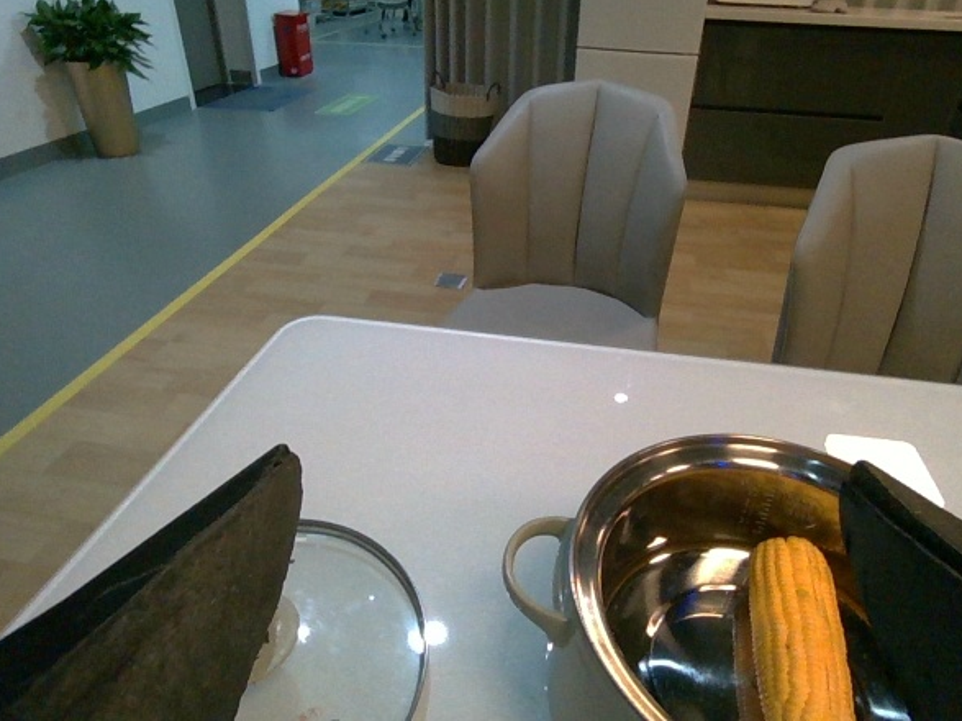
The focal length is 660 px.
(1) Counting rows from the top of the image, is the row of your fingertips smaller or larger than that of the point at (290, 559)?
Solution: smaller
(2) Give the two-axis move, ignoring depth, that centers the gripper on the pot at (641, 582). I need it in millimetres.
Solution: right by 79 millimeters and down by 283 millimeters
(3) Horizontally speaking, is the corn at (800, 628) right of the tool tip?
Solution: yes
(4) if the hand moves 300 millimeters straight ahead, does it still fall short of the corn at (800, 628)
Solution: no
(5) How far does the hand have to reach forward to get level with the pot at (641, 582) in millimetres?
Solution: approximately 212 millimeters
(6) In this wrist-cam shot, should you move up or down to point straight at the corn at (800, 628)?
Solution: down
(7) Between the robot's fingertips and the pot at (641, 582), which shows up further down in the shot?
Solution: the pot at (641, 582)
